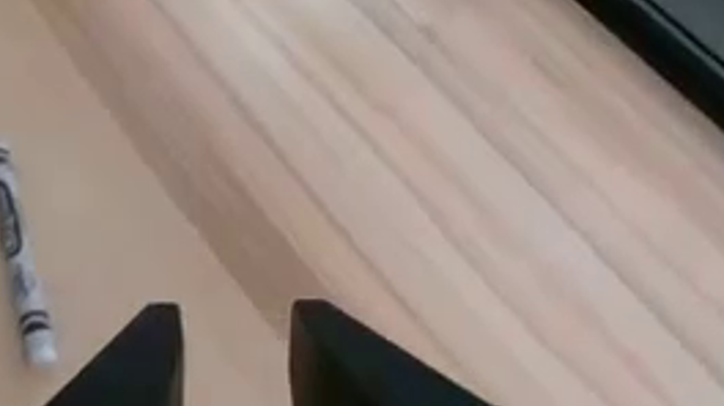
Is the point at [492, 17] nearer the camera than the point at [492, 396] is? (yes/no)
No

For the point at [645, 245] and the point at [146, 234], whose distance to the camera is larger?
The point at [645, 245]

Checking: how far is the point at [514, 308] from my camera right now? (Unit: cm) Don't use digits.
Thirty-four centimetres

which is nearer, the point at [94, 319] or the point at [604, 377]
The point at [94, 319]

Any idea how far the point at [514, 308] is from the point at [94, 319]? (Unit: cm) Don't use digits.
Fifteen centimetres

